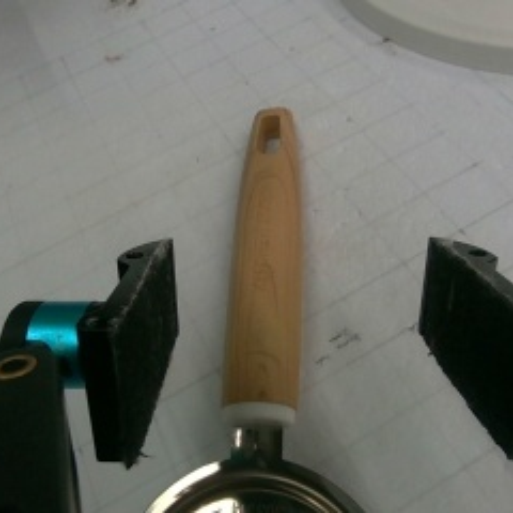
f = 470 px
Prompt: Test: the handle width greater than 0.9 cm? (Y/N)
Response: Y.

Prompt: Estimate how far from the lens the handle is.
Response: 14.3 cm.

